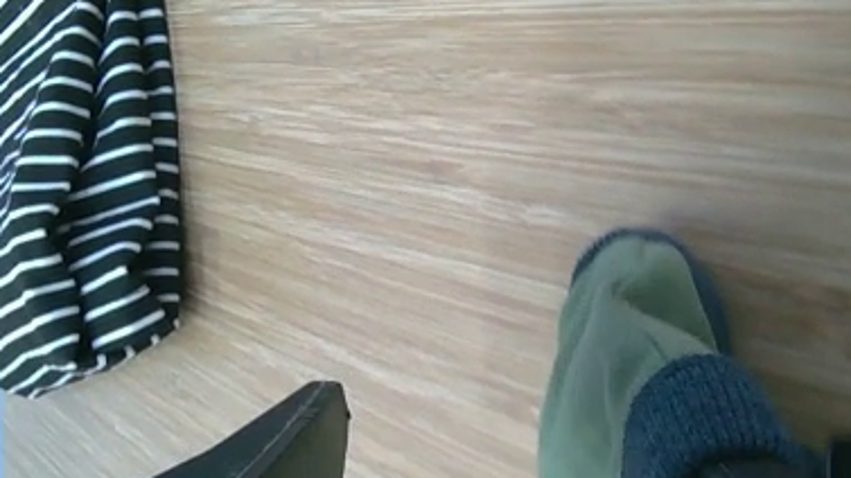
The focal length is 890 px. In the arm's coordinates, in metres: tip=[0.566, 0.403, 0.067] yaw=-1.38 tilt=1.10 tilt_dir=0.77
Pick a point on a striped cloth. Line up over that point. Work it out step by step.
Striped cloth: at (64, 102)
Spot straight below the gripper: (560, 396)
Error right in the image ≈ -0.217 m
Error up in the image ≈ 0.080 m
Image right, in the arm's axes = (cos(yaw), sin(yaw)) = (cos(-1.38), sin(-1.38)) = (0.190, -0.982)
Image up, in the arm's axes = (-sin(yaw), cos(yaw)) = (0.982, 0.190)
Move = error right × image right + error up × image up = -0.217 × (0.190, -0.982) + 0.080 × (0.982, 0.190) = (0.037, 0.228) m
Target = tip + move = (0.566, 0.403) + (0.037, 0.228) = (0.603, 0.631) m
Length of the move = √(0.037² + 0.228²) = 0.231 m
Lined up to begin with (within 0.02 m)? 0.231 ≥ 0.02, so no
